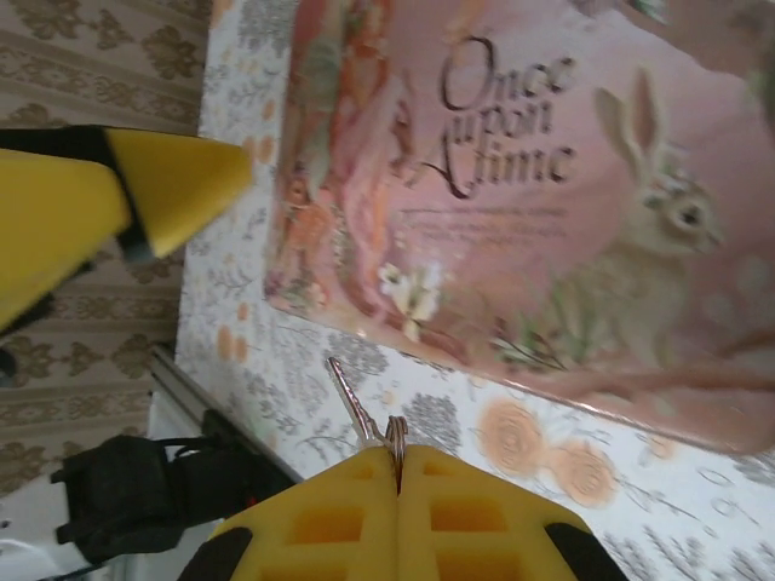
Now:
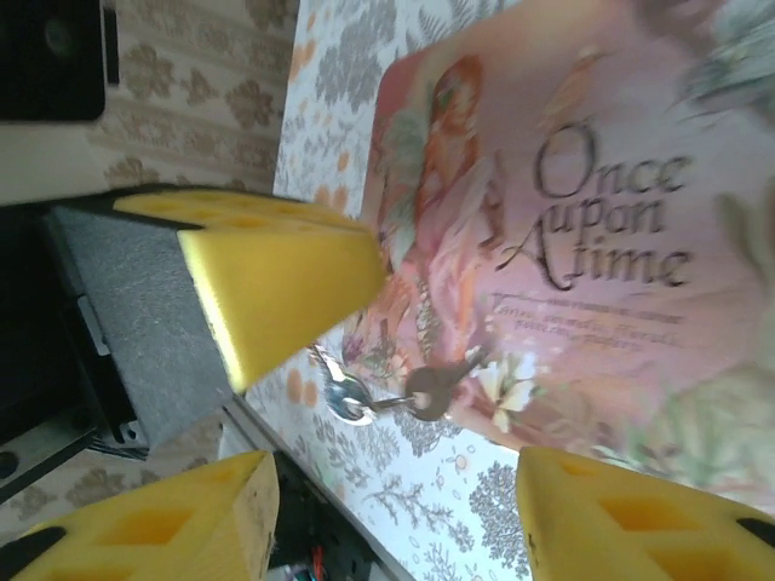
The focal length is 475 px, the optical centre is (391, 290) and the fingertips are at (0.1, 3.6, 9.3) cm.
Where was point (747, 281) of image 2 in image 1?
[619, 167]
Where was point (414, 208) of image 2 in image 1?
[329, 135]
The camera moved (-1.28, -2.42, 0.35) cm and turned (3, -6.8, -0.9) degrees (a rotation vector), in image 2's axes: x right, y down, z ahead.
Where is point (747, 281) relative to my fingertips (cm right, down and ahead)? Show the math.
Same point in image 1: (619, 167)
Lens distortion: small
With the camera's turn undone = (619, 167) rotated by (-3, 6.8, 0.9) degrees = (691, 190)
Shift in y = 190 - 281 = -91 px
Pixels from centre = 190 - 290 = -100 px
Depth = (focal length * move down - pixels from centre * move ahead) / shift = (475 * (-2.42) - (-100) * 0.35) / (-91) = (-1149.5 - (-35)) / (-91) = -1114.5 / (-91) = 12.2 cm
Right of the camera: about 9.3 cm
Down from the camera: about -0.2 cm
Offset = (right, down, depth) - fingertips = (9.3, -0.2, 12.2) - (0.1, 3.6, 9.3) = (9.2, -3.8, 2.9) cm
Would closing now pinch that exact spot? no
